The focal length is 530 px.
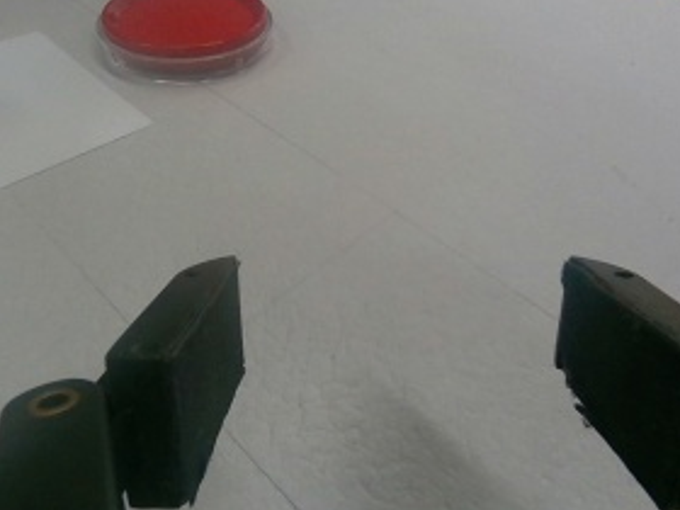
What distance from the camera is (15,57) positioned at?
0.803ft

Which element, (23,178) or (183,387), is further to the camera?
(23,178)

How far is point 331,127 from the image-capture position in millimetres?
220

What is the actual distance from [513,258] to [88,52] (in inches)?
8.45

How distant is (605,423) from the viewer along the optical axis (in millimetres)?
82

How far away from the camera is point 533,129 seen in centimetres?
22.6

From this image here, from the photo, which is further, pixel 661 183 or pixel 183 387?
pixel 661 183

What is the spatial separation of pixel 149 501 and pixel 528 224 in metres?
0.155

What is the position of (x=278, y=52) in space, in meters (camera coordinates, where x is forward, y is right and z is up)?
(0.259, -0.030, 0.099)

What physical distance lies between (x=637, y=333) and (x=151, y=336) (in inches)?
2.67

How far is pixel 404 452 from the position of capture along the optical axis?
0.130m

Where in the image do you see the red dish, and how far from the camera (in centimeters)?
(185,23), 25.0 centimeters

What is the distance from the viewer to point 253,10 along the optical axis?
0.257 meters

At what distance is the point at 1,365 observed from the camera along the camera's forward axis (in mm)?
141

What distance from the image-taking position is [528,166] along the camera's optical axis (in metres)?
0.209

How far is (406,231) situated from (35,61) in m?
0.190

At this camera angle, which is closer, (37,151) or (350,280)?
(350,280)

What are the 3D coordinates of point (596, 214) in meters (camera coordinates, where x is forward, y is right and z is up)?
(0.192, 0.094, 0.015)
